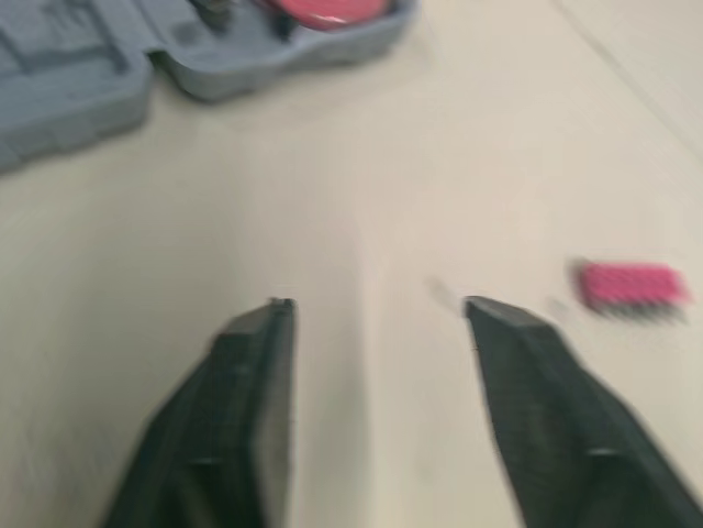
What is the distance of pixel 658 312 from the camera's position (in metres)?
0.184

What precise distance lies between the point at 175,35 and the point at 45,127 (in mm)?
56

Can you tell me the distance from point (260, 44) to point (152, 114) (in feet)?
0.170

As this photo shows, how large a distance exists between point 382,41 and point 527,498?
0.594ft

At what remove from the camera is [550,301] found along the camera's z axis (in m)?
0.176

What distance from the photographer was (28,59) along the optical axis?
0.146 m

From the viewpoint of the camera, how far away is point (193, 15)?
0.531 ft

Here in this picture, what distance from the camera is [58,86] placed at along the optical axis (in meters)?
0.147

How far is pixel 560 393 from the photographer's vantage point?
0.063 metres

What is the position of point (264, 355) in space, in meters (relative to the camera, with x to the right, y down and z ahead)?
(-0.014, 0.014, 0.068)

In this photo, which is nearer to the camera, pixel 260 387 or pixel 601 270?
pixel 260 387

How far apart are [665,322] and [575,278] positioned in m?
0.043

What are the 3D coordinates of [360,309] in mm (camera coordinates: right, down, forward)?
(2, 15, 151)

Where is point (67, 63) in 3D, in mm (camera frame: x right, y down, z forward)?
(-102, -72, 151)

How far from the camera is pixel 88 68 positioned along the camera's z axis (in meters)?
0.153

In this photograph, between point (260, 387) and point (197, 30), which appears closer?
point (260, 387)

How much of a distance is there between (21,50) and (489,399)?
0.601 ft

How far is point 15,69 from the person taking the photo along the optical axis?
0.145 m

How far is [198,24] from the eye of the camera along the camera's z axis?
0.162 meters

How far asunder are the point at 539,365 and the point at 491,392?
2.2cm
